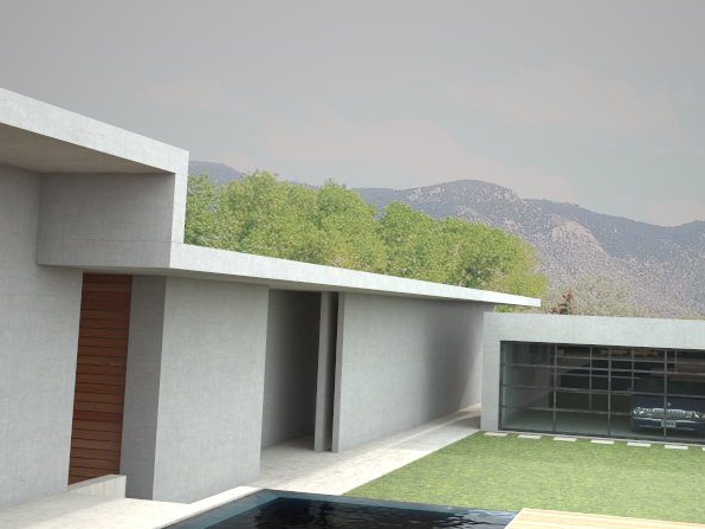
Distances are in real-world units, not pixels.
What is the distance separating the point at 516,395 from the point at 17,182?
16.7 meters

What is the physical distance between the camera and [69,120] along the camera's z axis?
8.45 metres

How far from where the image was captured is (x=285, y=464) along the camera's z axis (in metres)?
18.0

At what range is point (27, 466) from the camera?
35.0 ft

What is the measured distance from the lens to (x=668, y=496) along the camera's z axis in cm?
1618

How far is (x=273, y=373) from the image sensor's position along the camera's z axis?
20.5m

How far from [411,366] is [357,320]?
4.33 metres

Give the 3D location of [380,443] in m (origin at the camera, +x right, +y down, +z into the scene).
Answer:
(0.57, 3.61, 21.52)

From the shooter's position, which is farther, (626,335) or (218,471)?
(626,335)

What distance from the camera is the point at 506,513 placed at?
432 inches

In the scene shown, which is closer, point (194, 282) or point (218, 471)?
point (194, 282)

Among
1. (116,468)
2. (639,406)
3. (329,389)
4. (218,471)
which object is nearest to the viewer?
(116,468)

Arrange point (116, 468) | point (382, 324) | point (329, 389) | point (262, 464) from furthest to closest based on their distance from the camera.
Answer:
point (382, 324) → point (329, 389) → point (262, 464) → point (116, 468)

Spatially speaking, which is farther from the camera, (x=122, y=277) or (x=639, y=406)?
(x=639, y=406)

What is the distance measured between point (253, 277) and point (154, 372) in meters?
1.90

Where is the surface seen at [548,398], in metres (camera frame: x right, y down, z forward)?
(4.60, 3.13, 24.63)

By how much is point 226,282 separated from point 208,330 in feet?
2.71

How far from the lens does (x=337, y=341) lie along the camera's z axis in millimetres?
19868

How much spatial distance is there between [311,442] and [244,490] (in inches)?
378

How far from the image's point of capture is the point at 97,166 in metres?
9.92

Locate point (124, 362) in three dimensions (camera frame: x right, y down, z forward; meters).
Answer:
(-2.91, 1.25, 13.61)

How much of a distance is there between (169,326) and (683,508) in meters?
7.78

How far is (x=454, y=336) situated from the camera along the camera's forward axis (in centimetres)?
2898
